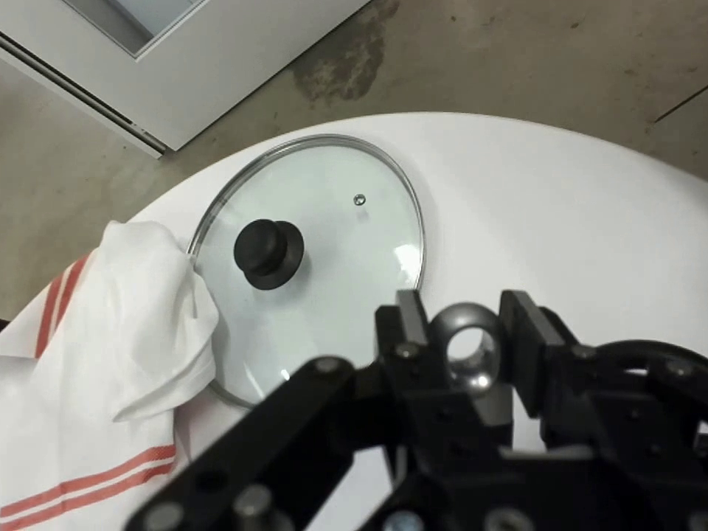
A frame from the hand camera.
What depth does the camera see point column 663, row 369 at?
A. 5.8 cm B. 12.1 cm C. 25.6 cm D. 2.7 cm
B
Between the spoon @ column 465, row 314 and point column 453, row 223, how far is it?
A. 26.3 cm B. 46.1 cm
A
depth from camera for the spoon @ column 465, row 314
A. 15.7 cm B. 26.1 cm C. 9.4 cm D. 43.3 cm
A
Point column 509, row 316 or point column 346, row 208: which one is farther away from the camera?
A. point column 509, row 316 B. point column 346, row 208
B
